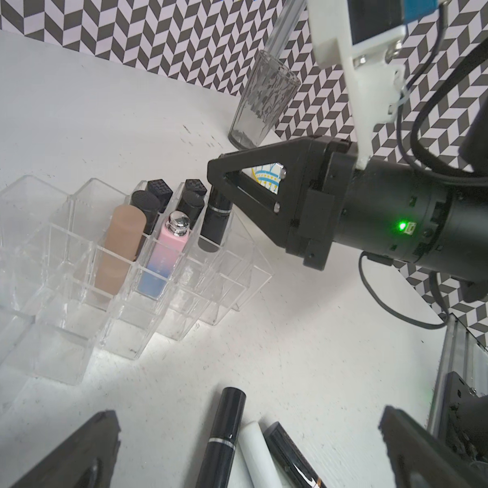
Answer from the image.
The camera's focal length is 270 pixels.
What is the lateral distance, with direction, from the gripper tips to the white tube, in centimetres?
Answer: Right: 1.3 centimetres
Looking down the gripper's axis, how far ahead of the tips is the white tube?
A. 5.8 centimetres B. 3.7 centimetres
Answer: A. 5.8 centimetres
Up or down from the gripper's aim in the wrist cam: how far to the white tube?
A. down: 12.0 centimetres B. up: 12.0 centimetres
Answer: A. down: 12.0 centimetres
